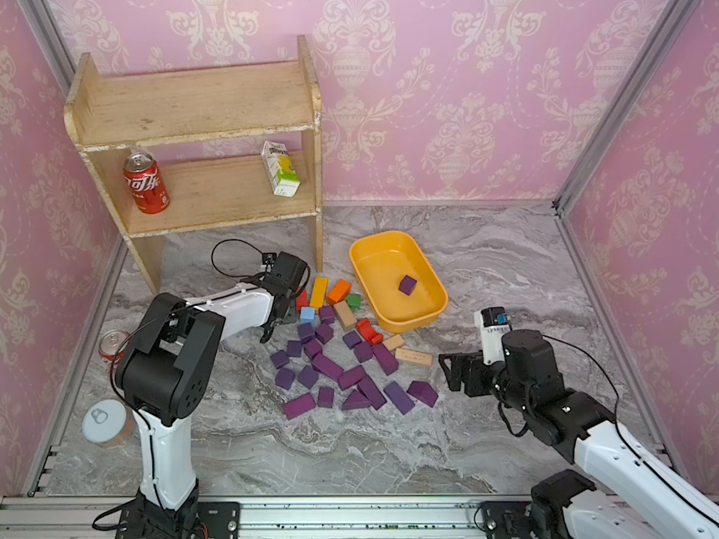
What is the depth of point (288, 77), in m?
0.846
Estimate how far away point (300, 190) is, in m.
0.951
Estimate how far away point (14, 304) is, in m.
0.816
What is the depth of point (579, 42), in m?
0.922
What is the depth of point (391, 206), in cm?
122.7
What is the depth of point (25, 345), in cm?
85.2
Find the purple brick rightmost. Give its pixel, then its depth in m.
(423, 391), 0.880 m
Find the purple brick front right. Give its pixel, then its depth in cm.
(402, 401), 88.7 cm
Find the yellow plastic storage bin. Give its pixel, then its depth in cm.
(396, 274), 105.2 cm
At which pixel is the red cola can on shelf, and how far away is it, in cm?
(144, 178), 83.9 cm
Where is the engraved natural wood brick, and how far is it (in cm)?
(401, 355), 94.2 cm
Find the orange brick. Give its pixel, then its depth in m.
(341, 291), 1.030 m
